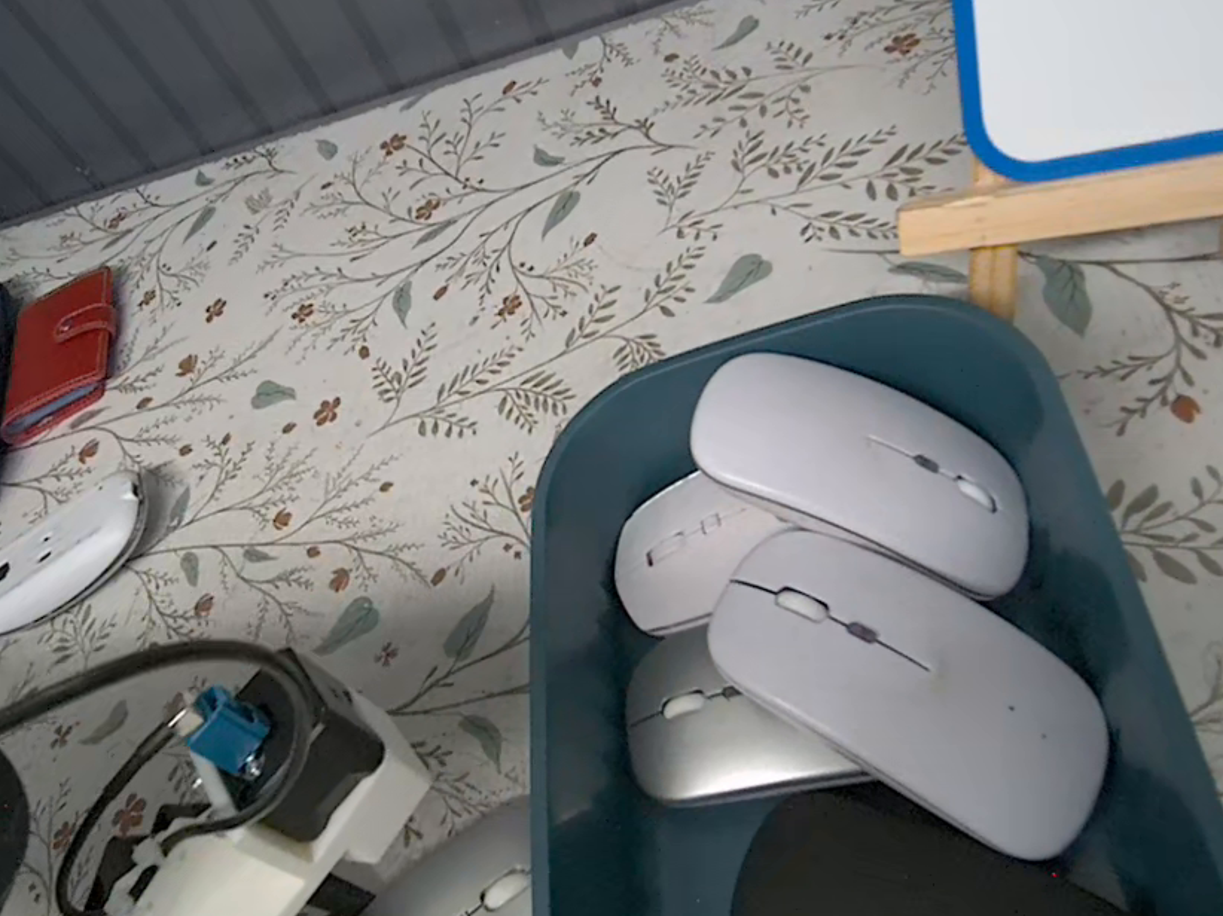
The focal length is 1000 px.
If a box is put right beside the stubby white mouse at [695, 530] on its right-hand side in the picture, is it horizontally closer to the black mouse at [884, 915] than the stubby white mouse at [695, 530] is? yes
To slide the black mouse at [884, 915] until it touches the stubby white mouse at [695, 530], which way, right or left, must the black mouse at [884, 915] be pushed as seen in the image? left
